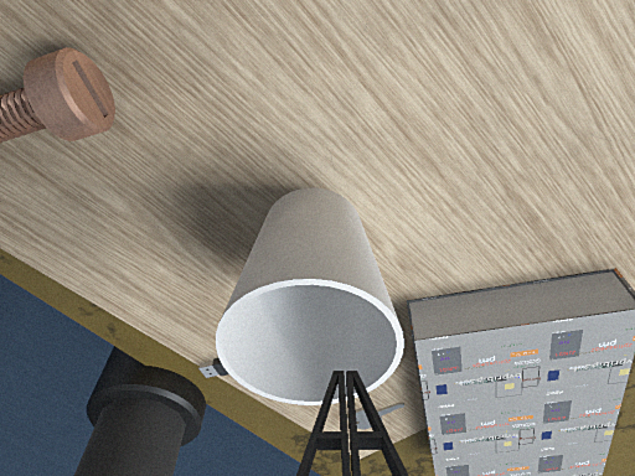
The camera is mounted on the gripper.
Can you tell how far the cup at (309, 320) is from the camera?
About 10.3 in
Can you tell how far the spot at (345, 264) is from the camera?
About 7.6 in
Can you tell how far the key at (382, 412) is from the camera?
About 15.1 in
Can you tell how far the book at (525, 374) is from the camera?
About 11.8 in
